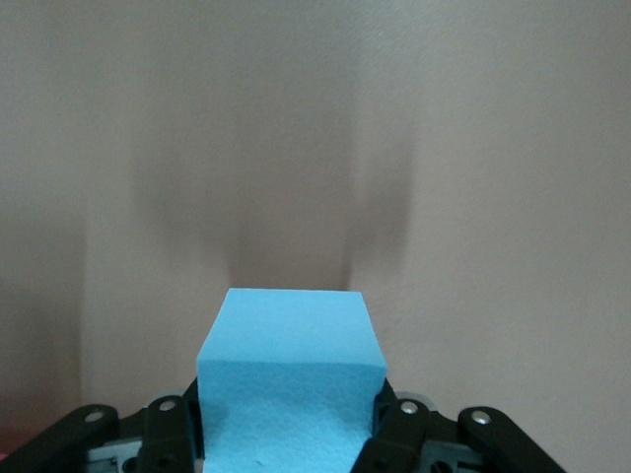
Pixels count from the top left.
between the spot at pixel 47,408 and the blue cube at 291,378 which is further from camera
spot at pixel 47,408
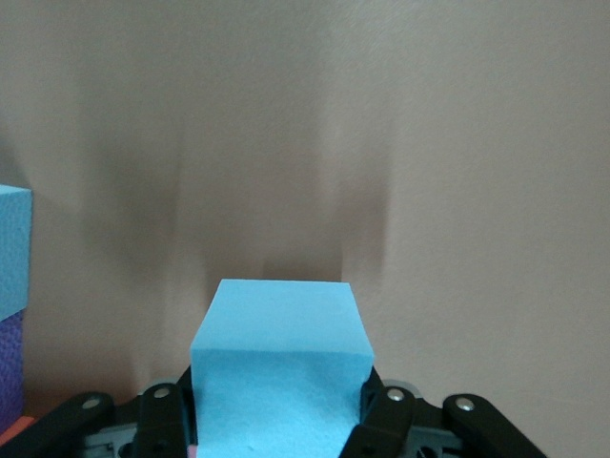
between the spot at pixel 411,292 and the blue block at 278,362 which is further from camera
spot at pixel 411,292
